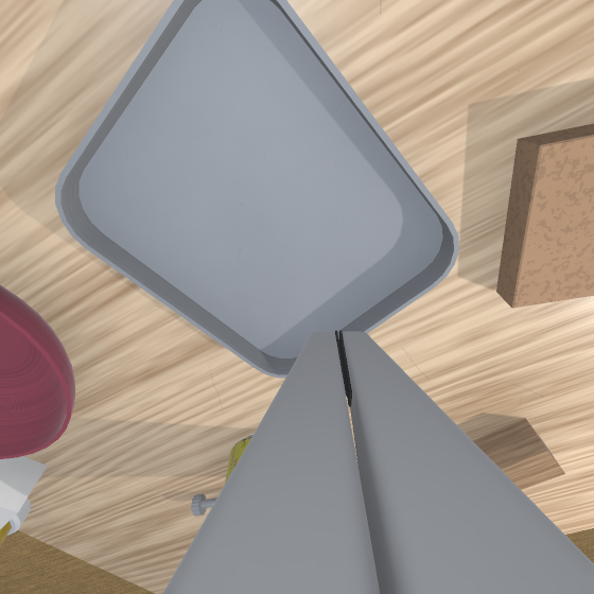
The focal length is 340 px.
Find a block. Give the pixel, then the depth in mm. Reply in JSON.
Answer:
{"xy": [17, 484], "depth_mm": 310}

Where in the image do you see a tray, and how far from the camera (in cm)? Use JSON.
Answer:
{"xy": [252, 187], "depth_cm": 18.9}

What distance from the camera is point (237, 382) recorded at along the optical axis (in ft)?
0.902

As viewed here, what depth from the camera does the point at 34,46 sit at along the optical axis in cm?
15.7

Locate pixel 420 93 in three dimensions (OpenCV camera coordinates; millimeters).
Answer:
(60, -99, 169)

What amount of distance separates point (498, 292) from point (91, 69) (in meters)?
0.260

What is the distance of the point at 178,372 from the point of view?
269 mm

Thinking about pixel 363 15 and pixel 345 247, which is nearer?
pixel 363 15

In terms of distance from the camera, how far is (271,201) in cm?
19.4

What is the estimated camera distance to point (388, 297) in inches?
8.92

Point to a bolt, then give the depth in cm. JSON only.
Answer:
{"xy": [201, 504], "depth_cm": 35.4}

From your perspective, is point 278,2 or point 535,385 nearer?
point 278,2

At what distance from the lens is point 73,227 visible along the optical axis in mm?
185

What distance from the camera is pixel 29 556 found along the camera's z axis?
2024 mm

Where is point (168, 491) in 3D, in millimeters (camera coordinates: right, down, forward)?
(-135, 204, 361)

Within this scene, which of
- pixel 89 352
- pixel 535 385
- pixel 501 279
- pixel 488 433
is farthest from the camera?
pixel 488 433

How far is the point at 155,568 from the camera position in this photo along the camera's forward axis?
1.518 ft

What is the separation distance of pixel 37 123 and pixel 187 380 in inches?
7.40

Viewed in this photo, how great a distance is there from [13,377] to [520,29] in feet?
1.252

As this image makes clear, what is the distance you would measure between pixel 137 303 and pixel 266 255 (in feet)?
0.319
